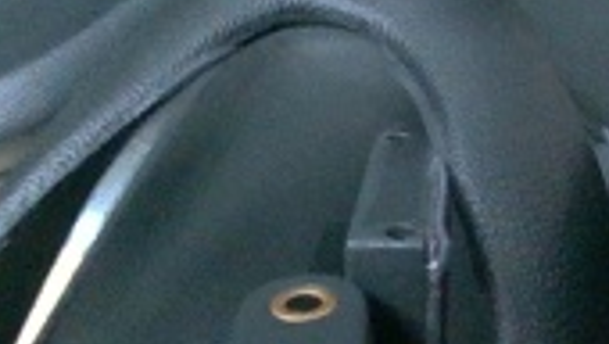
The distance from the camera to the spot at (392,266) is 76 mm.
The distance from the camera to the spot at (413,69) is 101 mm.
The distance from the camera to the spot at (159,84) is 111 mm.
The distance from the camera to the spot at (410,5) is 107 mm.
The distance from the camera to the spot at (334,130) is 108 mm.
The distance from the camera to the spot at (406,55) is 102 mm.
